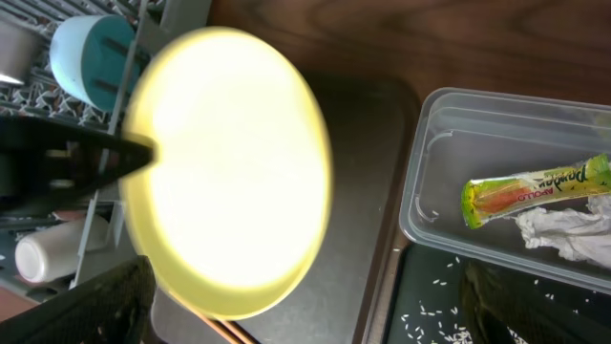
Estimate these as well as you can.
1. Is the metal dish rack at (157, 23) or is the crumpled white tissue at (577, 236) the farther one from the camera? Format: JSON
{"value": "metal dish rack"}
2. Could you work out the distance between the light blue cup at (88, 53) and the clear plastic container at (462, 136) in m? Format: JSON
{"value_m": 0.43}
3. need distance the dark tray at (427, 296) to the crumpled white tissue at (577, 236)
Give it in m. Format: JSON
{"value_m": 0.15}
